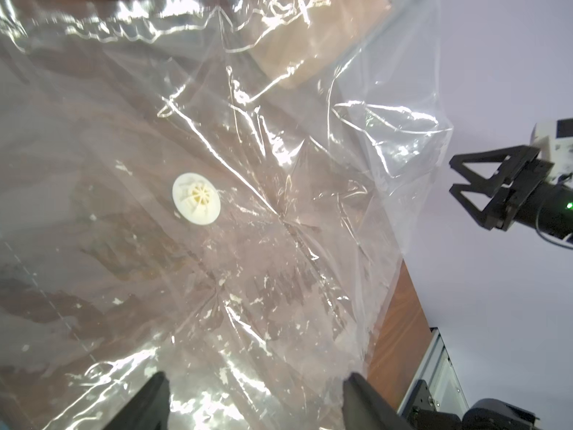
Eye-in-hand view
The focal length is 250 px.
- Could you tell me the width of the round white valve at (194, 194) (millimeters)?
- 54 millimeters
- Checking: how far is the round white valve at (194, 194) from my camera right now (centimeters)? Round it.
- 25 centimeters
